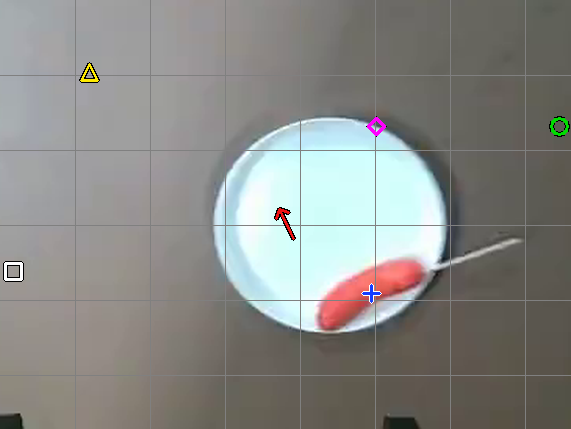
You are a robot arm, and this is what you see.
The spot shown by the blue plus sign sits 495 mm from the camera.
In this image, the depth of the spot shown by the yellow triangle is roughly 490 mm.
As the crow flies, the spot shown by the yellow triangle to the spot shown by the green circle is 373 mm.
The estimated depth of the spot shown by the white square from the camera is 547 mm.
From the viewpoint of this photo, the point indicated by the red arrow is 505 mm away.
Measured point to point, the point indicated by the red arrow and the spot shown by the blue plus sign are 101 mm apart.
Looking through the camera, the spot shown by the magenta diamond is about 485 mm away.
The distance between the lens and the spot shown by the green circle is 474 mm.
